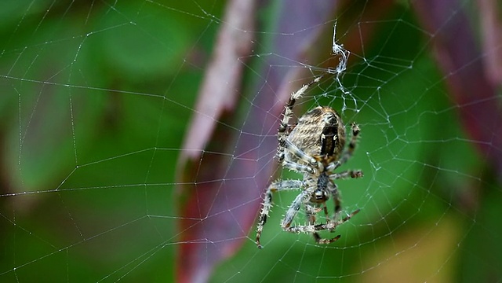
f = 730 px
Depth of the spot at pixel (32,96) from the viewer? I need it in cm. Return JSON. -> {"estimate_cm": 10.6}
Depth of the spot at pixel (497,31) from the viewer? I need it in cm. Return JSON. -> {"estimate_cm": 11.1}
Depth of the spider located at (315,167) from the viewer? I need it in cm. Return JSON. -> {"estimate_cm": 14.1}
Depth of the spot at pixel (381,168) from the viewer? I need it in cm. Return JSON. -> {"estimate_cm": 12.7}
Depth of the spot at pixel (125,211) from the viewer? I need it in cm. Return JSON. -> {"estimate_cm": 11.6}
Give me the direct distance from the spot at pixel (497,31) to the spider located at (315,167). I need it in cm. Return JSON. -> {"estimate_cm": 4.5}
